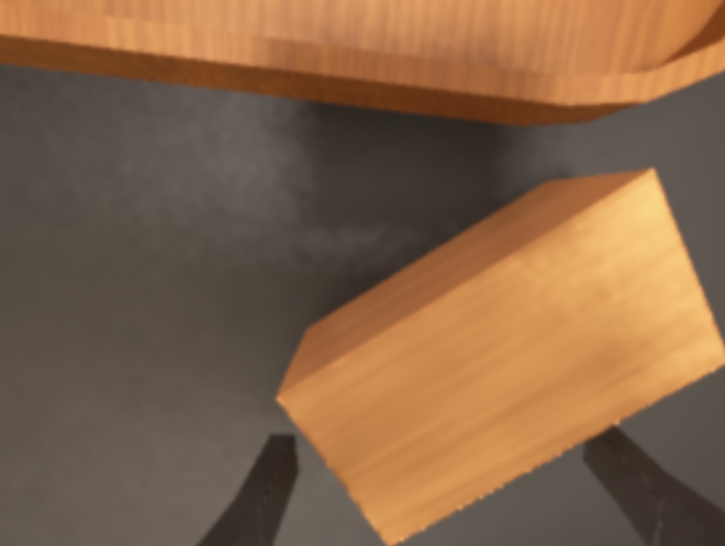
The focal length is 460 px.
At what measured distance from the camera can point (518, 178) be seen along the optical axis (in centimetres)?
13.0

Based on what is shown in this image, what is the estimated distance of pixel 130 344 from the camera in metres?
0.14

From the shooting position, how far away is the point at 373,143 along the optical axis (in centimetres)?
13.0

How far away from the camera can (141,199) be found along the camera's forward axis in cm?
13.3

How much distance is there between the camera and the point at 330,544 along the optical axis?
0.15m

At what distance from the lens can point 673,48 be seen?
4.83 inches
